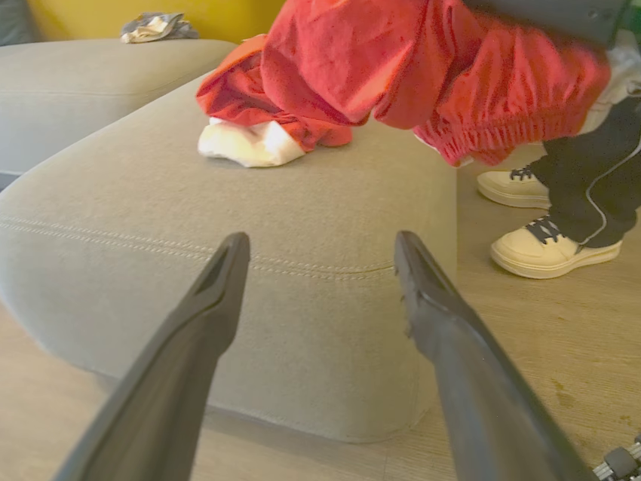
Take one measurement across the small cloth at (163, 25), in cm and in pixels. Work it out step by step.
True size ≈ 19.7 cm
Opposite edges: (122, 29), (190, 24)
Size in the image = √((190 − 122)² + (29 − 24)²) = 68 px
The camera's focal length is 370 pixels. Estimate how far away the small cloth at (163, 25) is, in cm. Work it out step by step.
Depth = focal length × true size / size in the image = 370 × 19.7 / 68 = 107.2 cm
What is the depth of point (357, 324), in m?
0.316
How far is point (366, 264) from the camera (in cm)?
31.9
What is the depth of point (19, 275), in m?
0.406
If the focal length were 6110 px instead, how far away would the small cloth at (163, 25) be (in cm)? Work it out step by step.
Depth = focal length × true size / size in the image = 6110 × 19.7 / 68 = 1770.1 cm
